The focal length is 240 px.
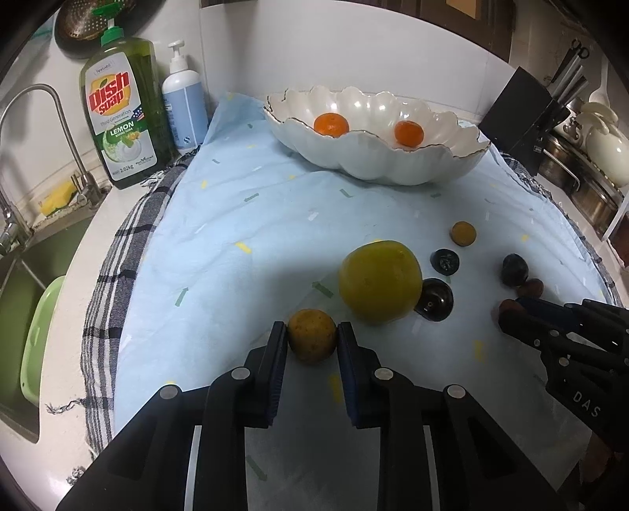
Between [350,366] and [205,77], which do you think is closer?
[350,366]

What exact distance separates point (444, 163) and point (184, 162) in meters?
0.302

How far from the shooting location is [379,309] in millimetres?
117

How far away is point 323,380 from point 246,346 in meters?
0.046

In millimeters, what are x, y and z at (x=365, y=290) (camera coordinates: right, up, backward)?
(26, -11, -115)

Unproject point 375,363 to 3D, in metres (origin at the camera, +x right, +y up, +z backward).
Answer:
(0.024, -0.037, -0.085)

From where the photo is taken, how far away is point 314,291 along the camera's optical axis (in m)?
0.152

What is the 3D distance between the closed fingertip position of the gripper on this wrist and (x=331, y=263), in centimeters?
5.4

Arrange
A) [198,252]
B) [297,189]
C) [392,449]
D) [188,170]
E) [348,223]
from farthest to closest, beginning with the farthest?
[188,170]
[297,189]
[348,223]
[198,252]
[392,449]

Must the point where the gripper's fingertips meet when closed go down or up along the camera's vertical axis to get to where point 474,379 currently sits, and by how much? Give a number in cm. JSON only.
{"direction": "down", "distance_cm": 3.3}

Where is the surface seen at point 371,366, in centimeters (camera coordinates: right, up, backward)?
(2.2, -3.7, -8.3)

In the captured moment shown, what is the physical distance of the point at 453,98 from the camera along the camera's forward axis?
369mm

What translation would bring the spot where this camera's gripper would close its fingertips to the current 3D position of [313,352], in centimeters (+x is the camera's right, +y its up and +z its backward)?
(0.1, -0.6, 2.0)

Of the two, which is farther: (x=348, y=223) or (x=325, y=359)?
(x=348, y=223)

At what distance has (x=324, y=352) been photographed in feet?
0.366

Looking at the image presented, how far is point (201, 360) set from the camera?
119 millimetres

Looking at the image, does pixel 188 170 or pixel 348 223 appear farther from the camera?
pixel 188 170

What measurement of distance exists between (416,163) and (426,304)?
118mm

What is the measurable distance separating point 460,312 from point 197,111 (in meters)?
0.382

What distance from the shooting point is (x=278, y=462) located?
8.7 centimetres

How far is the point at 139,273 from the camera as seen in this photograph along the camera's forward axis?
0.508 feet

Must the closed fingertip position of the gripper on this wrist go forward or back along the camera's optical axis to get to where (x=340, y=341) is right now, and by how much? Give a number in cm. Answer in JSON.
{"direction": "back", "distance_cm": 2.6}

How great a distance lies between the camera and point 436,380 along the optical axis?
0.114 m

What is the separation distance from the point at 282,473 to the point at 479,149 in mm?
336

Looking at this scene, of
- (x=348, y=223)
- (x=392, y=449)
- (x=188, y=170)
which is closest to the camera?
(x=392, y=449)

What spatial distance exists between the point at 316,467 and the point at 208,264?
14.5cm

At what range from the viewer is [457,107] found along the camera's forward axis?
388 mm
